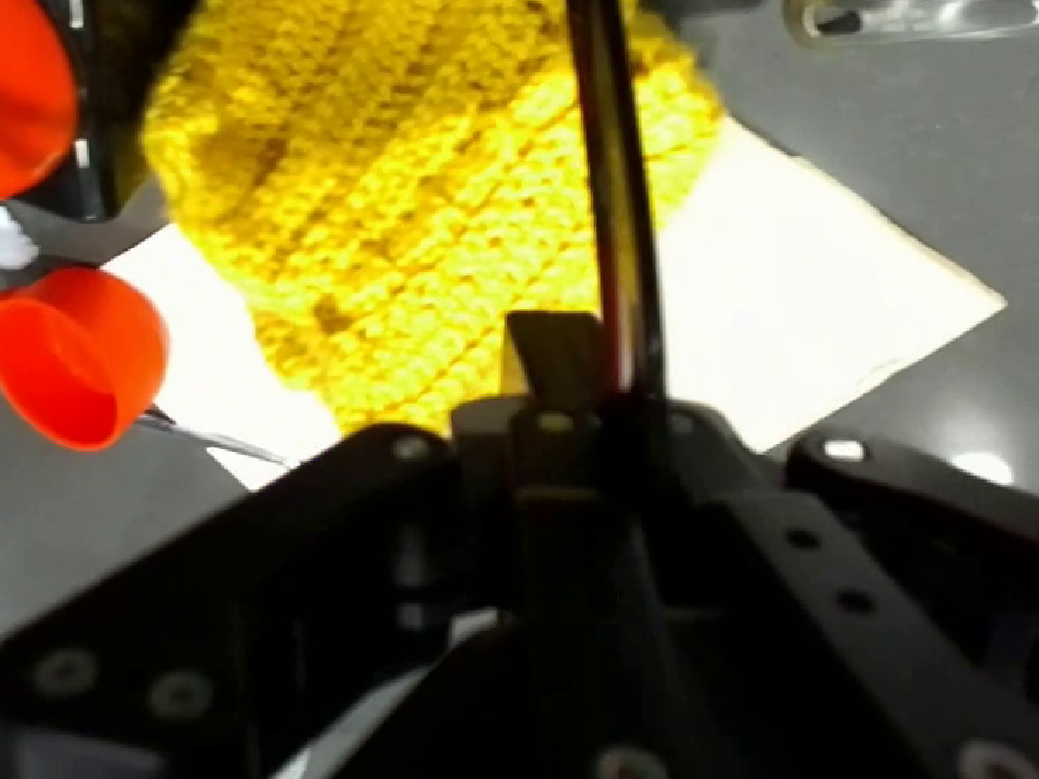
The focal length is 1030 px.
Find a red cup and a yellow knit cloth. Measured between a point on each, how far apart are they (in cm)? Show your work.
Red cup: pixel (73, 328), depth ≈ 41.0 cm
Yellow knit cloth: pixel (368, 150), depth ≈ 29.8 cm
Gap across the image ≈ 13.1 cm
Depth gap = 41.0 − 29.8 = 11.2 cm
Distance = √(gap across the image² + depth gap²) = √(13.1² + 11.2²) = 17.2 cm
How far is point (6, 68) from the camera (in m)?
0.256
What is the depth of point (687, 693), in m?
0.077
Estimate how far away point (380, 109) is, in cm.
29.7
